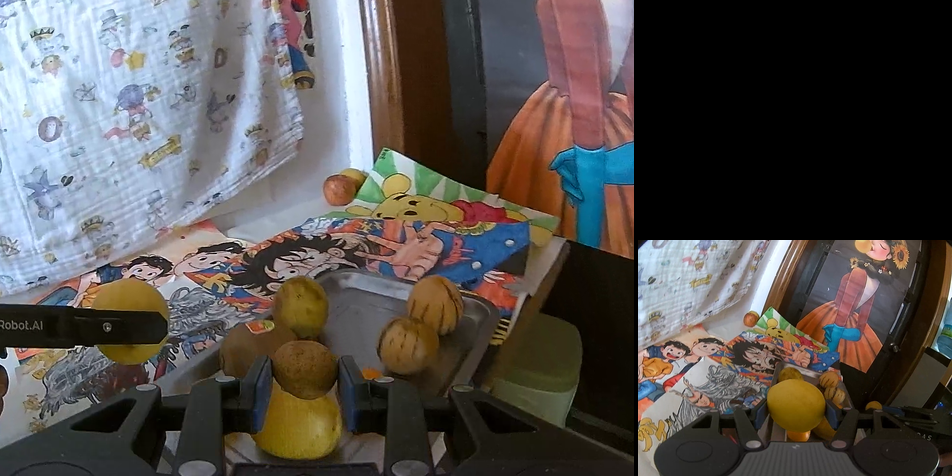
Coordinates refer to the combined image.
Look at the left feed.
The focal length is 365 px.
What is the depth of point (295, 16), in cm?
57.6
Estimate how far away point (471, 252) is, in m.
0.40
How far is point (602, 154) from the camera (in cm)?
52.9
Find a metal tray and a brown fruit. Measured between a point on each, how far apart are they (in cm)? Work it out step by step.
Metal tray: at (470, 326), depth ≈ 31.0 cm
Brown fruit: at (304, 368), depth ≈ 13.0 cm
Difference across the image ≈ 15.4 cm
Depth difference = 31.0 - 13.0 = 18.0 cm
Total distance = √(difference across the image² + depth difference²) = √(15.4² + 18.0²) = 23.7 cm
